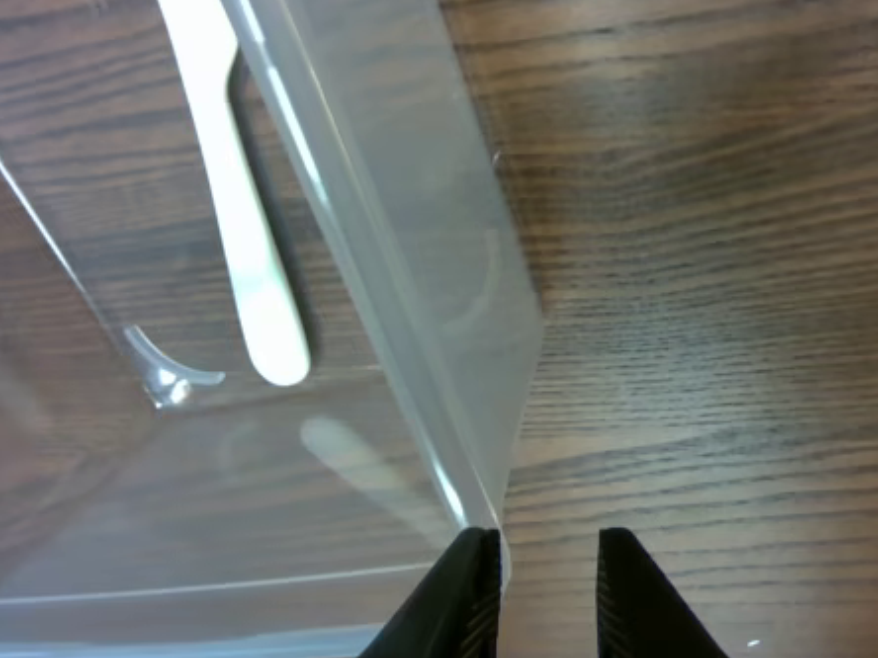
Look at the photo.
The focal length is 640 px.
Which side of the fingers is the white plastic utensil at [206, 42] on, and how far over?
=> left: 0.090 meters
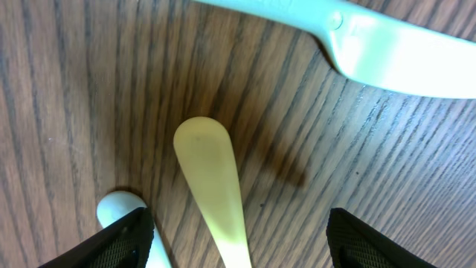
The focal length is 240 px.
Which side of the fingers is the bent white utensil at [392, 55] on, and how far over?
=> right: 0.053 meters
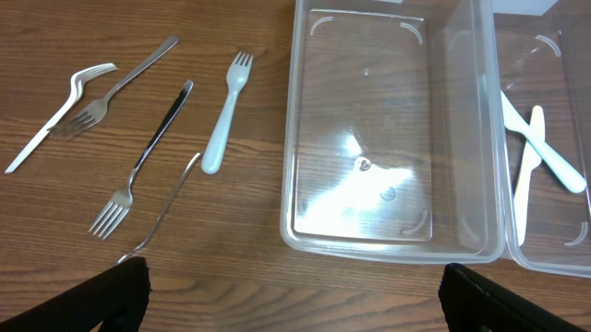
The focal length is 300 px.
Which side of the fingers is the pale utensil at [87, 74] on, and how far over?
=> left: 0.254 meters
